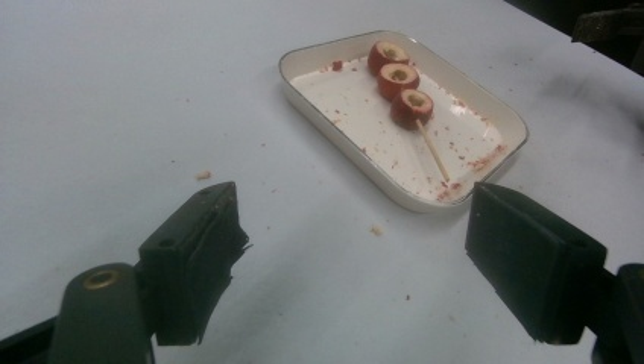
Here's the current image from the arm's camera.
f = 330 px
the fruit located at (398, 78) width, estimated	2.9cm
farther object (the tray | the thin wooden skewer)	The tray
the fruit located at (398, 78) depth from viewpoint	24.8cm
